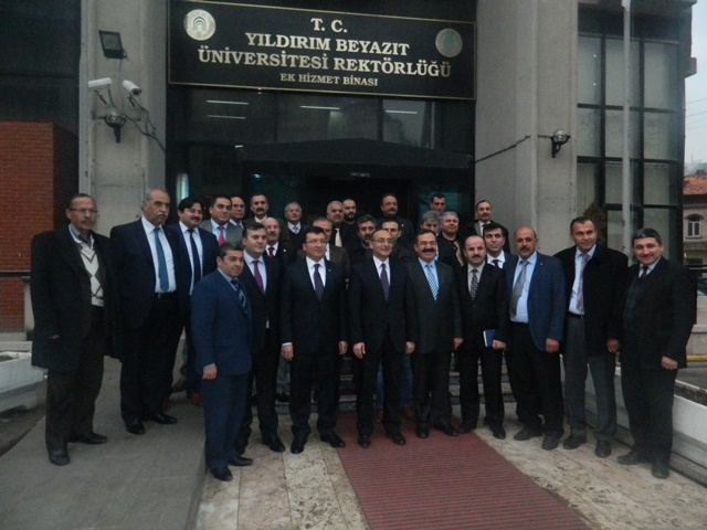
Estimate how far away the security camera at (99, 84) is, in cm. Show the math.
Endpoints: (87, 86), (112, 81)
Physical size ~ 29.2 cm
Size in the image = sqrt((112 - 87)**2 + (86 - 81)**2) = 25 px
Focal length ~ 510 px
Distance = focal length * physical size / size in the image = 510 * 29.2 / 25 = 595.7 cm
